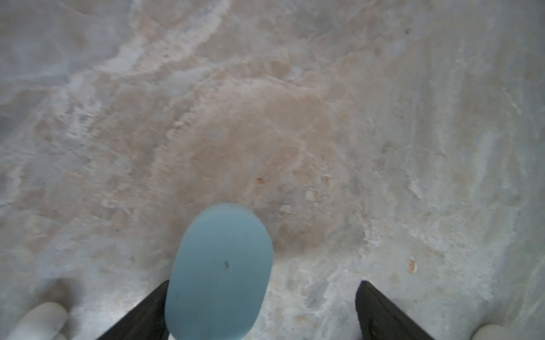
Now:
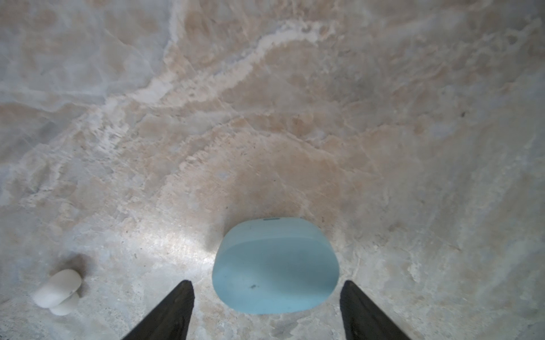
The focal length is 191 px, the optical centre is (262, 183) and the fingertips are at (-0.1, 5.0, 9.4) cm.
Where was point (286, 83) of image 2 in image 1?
[255, 28]
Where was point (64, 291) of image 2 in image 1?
[45, 329]
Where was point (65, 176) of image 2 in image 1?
[29, 180]
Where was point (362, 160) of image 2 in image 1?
[341, 89]
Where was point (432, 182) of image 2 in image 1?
[403, 97]
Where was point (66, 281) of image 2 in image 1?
[47, 316]
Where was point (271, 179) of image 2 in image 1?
[264, 127]
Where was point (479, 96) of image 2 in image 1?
[413, 14]
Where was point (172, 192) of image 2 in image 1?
[163, 167]
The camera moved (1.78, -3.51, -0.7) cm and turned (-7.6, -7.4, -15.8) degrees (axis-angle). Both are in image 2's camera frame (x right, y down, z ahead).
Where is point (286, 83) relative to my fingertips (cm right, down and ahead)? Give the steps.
Same point in image 1: (255, 28)
Lens distortion: small
With the camera's turn undone = (255, 28) rotated by (7.6, 7.4, 15.8) degrees = (333, -15)
Parallax in y = -15 - 83 = -98 px
Pixels from centre = -15 - 183 = -198 px
Depth = (focal length * move down - pixels from centre * move ahead) / parallax = (191 * (-3.51) - (-198) * (-0.7)) / (-98) = (-670.41 - 138.6) / (-98) = -809.01 / (-98) = 8.3 cm
Right of the camera: about 1.0 cm
Down from the camera: about -4.1 cm
Offset = (right, down, depth) - fingertips = (1.0, -4.1, 8.3) - (-0.1, 5.0, 9.4) = (1.1, -9.1, -1.1) cm
If I closed now, would that point be between the fingertips? no
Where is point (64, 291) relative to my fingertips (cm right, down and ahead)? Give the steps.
Same point in image 1: (45, 329)
Lens distortion: small
With the camera's turn undone = (45, 329) rotated by (7.6, 7.4, 15.8) degrees = (84, 230)
Parallax in y = 230 - 291 = -61 px
Pixels from centre = 230 - 183 = 47 px
Depth = (focal length * move down - pixels from centre * move ahead) / parallax = (191 * (-3.51) - 47 * (-0.7)) / (-61) = (-670.41 - (-32.9)) / (-61) = -637.51 / (-61) = 10.5 cm
Right of the camera: about -11.0 cm
Down from the camera: about 5.6 cm
Offset = (right, down, depth) - fingertips = (-11.0, 5.6, 10.5) - (-0.1, 5.0, 9.4) = (-10.9, 0.6, 1.1) cm
If I closed now, would that point be between the fingertips? no
